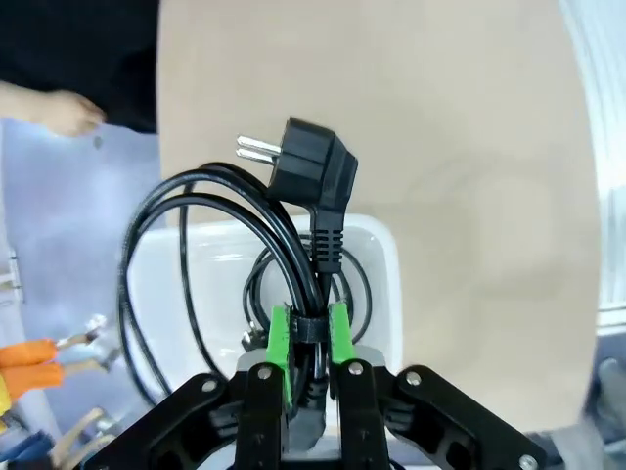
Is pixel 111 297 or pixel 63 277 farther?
pixel 63 277

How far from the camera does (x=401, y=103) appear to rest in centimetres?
38.6

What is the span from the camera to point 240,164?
459 mm

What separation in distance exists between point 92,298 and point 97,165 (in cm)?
80.6

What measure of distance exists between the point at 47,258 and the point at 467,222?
2636 mm

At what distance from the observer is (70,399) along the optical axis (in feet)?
7.131

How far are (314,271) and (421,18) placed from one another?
1.261 ft

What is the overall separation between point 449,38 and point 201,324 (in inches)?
20.22

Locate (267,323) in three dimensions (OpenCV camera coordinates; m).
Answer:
(-0.057, 0.106, 0.446)

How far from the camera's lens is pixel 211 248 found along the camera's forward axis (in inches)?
18.78

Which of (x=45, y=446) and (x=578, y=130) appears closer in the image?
(x=578, y=130)

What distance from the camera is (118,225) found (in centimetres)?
172.6

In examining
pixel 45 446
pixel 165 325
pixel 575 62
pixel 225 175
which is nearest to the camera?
pixel 225 175

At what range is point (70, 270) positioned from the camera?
6.334 ft

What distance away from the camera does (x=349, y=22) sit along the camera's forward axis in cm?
39.0

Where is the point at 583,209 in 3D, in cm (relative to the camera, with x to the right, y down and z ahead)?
(32.1, -3.8, 33.2)

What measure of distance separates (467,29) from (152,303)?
0.533 metres

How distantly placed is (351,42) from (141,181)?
60.81 inches

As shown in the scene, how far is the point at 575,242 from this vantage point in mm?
339

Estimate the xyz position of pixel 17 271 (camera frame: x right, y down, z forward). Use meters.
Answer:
(-2.476, 0.258, 2.231)

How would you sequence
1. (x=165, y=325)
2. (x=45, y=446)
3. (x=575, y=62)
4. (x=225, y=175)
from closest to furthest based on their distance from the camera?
(x=225, y=175) → (x=575, y=62) → (x=165, y=325) → (x=45, y=446)

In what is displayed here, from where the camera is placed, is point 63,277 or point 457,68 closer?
point 457,68

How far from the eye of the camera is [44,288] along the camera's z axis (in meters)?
2.085
